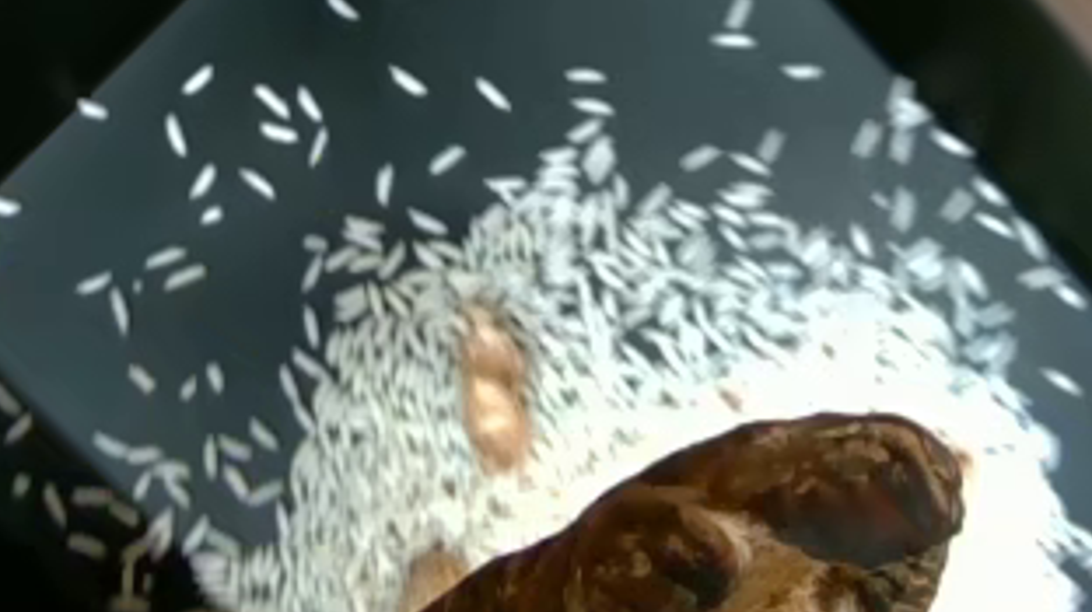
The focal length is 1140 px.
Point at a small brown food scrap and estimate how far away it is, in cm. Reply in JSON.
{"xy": [495, 417], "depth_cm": 19.5}
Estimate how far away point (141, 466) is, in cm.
19.6
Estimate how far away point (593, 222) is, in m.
0.193
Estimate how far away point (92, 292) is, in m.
0.193
